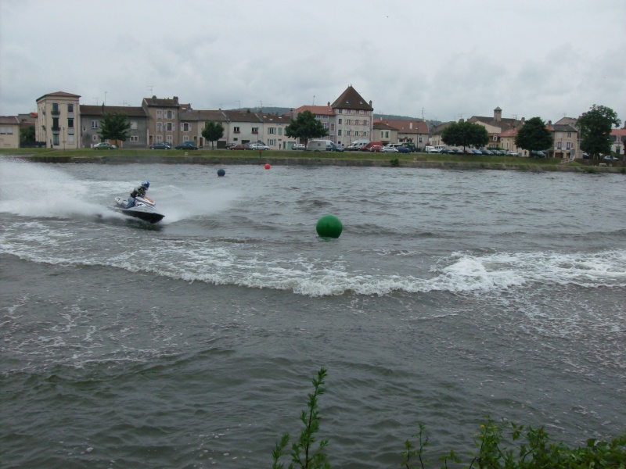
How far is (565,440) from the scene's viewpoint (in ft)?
23.9

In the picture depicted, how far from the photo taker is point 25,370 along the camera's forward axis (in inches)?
358

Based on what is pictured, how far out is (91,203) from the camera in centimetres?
3072

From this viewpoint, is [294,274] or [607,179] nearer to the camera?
[294,274]

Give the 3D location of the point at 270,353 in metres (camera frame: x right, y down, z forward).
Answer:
(-0.74, 2.08, 9.89)

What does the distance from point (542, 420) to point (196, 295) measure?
8.17 metres

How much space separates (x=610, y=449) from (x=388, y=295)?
841 centimetres

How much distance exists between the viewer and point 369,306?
12695mm

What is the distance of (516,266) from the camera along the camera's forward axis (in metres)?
16.9

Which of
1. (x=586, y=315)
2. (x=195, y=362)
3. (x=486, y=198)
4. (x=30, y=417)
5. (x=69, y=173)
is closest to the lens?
(x=30, y=417)

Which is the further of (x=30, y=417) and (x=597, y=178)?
(x=597, y=178)

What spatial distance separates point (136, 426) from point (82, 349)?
302cm

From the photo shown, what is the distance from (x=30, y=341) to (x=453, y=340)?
7780 mm

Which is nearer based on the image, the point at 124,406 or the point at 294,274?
the point at 124,406

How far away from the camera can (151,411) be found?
792cm

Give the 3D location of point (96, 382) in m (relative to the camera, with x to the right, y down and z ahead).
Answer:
(-3.34, 2.29, 8.77)

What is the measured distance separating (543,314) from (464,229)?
1255 cm

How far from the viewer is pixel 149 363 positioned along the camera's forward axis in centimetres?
940

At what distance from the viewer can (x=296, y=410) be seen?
798 cm

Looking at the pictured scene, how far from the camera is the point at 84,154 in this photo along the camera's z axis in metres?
75.6

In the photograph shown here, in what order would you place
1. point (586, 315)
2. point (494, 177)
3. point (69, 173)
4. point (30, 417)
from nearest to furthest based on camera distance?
1. point (30, 417)
2. point (586, 315)
3. point (69, 173)
4. point (494, 177)

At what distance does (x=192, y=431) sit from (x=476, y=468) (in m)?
3.61

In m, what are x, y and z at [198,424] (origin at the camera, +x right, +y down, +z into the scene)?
(-1.53, 2.54, 7.60)
